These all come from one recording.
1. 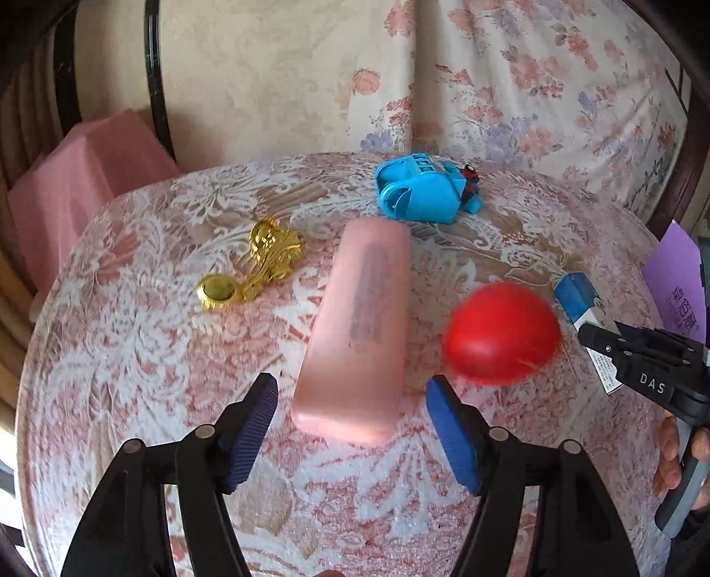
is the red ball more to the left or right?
right
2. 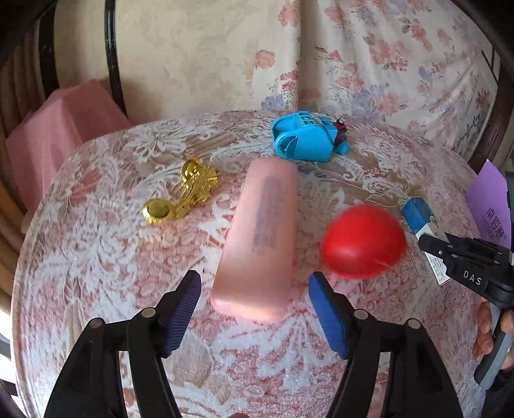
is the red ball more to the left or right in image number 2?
right
